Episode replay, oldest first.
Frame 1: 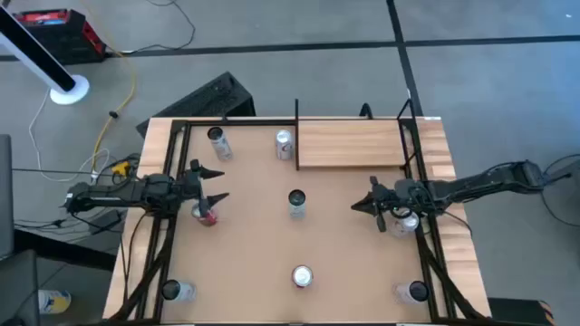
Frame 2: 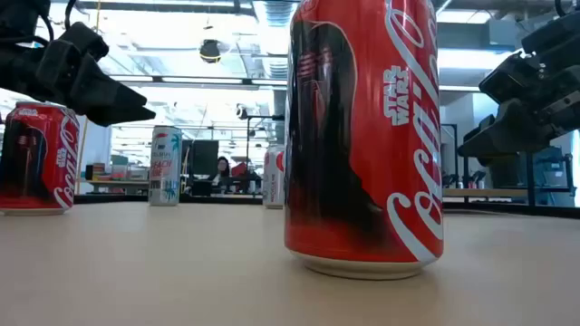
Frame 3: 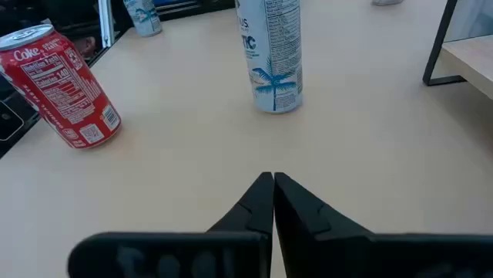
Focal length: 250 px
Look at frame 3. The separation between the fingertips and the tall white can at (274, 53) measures 16.0 cm.
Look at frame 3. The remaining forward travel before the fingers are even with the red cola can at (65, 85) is 14.7 cm.
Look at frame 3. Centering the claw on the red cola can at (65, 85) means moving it 18.9 cm left and 2.1 cm up.
